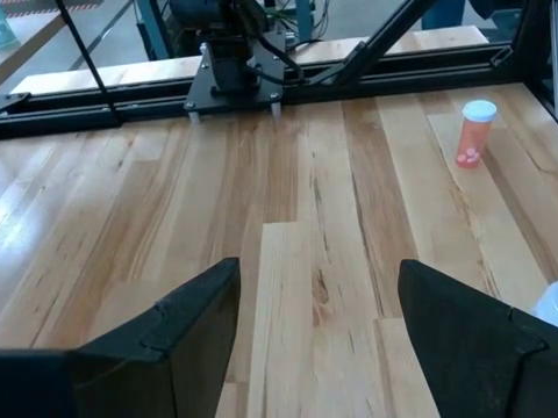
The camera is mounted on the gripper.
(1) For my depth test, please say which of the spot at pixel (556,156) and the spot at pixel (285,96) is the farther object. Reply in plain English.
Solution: I think the spot at pixel (285,96).
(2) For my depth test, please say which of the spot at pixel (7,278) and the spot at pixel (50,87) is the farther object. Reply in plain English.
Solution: I think the spot at pixel (50,87).
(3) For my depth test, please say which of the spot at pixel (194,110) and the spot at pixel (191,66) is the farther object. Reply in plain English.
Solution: I think the spot at pixel (191,66).
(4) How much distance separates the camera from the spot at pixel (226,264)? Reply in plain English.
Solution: 4.0 inches, roughly.
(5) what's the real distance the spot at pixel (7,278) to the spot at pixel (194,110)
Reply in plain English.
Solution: roughly 10.9 inches
